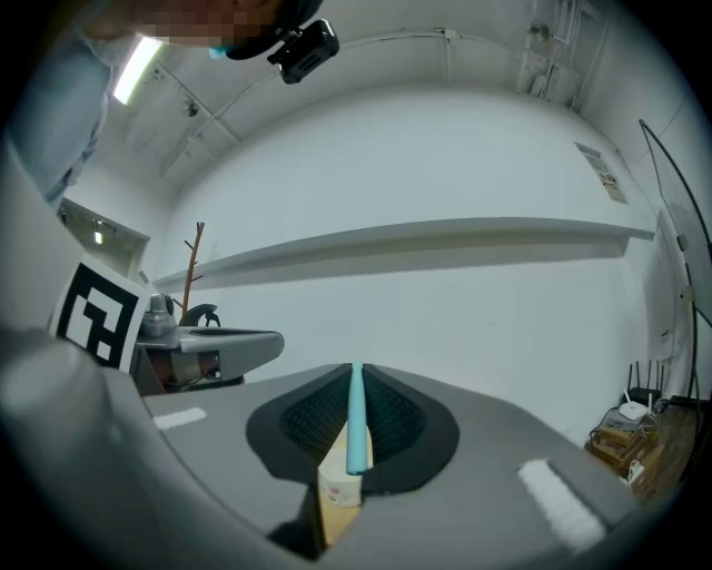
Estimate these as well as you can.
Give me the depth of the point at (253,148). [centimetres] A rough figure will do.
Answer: 121
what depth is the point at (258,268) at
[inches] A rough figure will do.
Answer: 38
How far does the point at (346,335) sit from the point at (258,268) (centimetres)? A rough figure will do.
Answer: 70
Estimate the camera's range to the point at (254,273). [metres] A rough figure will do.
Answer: 0.96
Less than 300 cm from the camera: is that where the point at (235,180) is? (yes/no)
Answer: yes
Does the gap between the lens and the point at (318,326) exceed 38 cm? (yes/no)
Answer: yes
